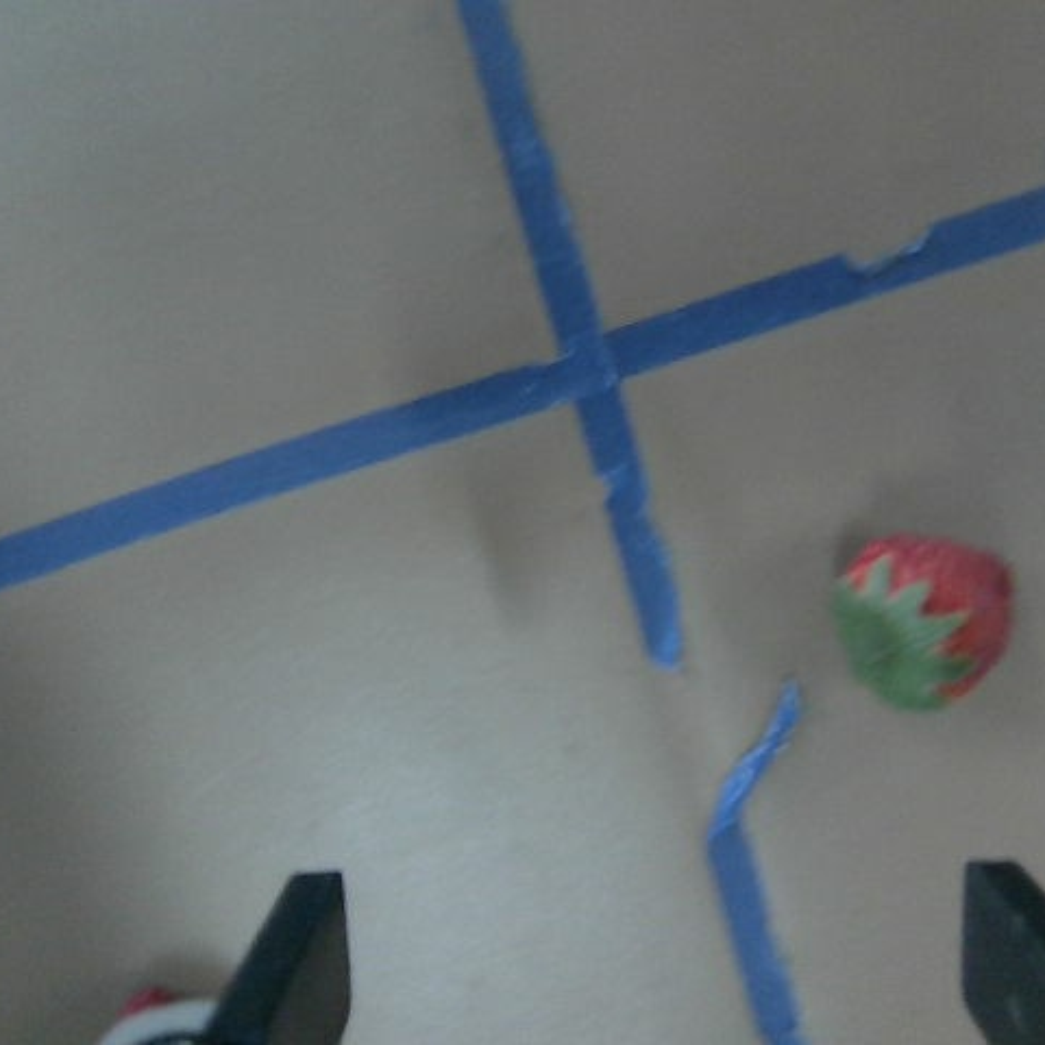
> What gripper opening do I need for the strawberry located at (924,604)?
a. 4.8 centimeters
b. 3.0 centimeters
b.
